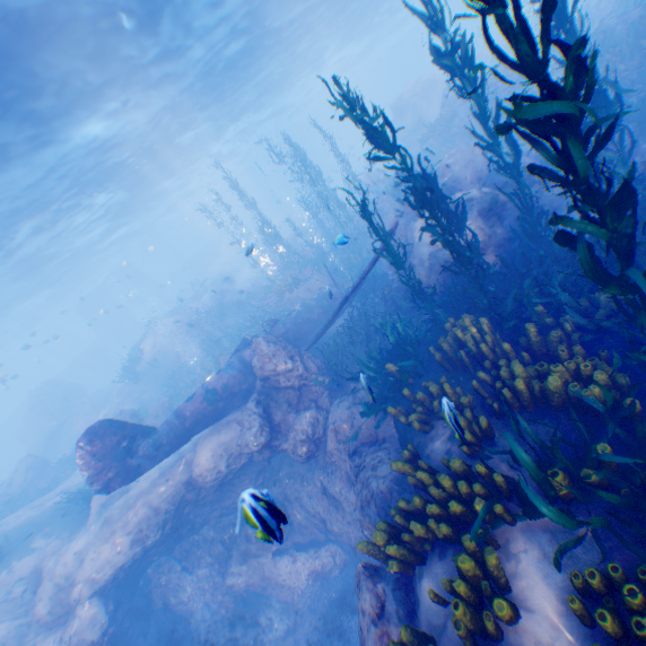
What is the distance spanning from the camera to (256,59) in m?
24.1

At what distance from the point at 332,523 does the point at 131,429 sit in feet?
20.7

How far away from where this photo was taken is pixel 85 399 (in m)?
32.4

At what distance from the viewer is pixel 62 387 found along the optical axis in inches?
1376

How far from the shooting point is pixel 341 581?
41.9 feet

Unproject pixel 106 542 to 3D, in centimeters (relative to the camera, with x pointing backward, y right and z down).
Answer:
(-1122, -659, 670)

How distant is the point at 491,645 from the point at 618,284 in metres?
3.91

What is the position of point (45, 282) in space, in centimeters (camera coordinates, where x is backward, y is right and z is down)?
(-3622, -2737, -397)

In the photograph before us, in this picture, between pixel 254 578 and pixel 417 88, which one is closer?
pixel 254 578

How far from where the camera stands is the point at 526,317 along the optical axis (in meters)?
6.54

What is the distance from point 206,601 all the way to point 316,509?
16.8ft

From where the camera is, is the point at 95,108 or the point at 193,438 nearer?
the point at 193,438

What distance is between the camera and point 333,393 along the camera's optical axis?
1121cm

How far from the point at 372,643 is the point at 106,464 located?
26.6 feet

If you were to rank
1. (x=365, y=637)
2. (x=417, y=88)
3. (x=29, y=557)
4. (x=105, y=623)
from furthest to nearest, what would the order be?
1. (x=417, y=88)
2. (x=29, y=557)
3. (x=105, y=623)
4. (x=365, y=637)

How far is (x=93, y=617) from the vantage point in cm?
1016

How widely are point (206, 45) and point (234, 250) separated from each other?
1170 inches

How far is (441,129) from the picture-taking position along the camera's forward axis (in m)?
19.7

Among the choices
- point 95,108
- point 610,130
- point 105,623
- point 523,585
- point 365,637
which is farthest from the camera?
point 95,108

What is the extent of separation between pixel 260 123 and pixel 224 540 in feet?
141

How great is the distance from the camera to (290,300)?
60.4ft

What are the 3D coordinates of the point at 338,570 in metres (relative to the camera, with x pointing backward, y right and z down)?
(-11.12, 0.48, 7.58)

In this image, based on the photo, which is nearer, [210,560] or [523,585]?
[523,585]
